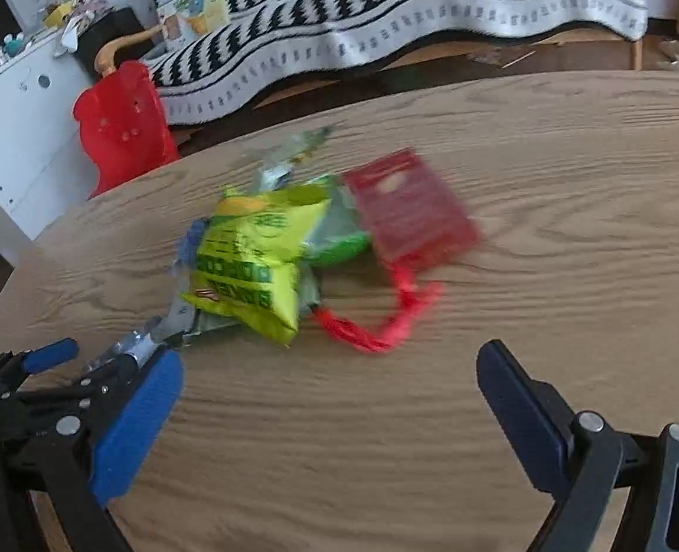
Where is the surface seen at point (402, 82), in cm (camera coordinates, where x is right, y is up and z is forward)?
(24.5, 72.6, 121.1)

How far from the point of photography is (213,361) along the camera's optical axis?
21.2cm

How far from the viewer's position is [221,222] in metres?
0.192

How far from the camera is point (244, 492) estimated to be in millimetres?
156

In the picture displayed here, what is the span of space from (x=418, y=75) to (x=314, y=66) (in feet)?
2.127

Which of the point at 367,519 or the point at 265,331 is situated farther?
the point at 265,331

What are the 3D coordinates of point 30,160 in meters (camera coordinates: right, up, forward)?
(-1.151, 0.403, 0.927)

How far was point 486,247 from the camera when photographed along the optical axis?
0.649 ft

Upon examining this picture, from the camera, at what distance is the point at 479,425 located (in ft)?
0.473

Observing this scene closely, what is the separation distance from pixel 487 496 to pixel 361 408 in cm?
7.5

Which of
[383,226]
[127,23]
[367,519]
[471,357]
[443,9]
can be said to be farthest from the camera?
[127,23]

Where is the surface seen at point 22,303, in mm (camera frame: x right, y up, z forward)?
(-444, -50, 362)

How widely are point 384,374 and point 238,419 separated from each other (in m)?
0.083

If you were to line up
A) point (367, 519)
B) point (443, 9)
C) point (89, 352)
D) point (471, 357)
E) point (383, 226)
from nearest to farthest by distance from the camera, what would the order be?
point (367, 519)
point (471, 357)
point (383, 226)
point (89, 352)
point (443, 9)

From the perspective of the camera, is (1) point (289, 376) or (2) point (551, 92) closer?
(1) point (289, 376)

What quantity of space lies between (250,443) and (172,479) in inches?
2.25

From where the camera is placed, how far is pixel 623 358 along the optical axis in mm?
132

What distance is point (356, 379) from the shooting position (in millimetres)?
178

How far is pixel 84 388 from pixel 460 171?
0.279 metres

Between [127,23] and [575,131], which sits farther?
[127,23]

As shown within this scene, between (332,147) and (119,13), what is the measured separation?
5.257 feet

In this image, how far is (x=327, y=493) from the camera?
146 mm

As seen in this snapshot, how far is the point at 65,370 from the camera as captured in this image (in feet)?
0.822
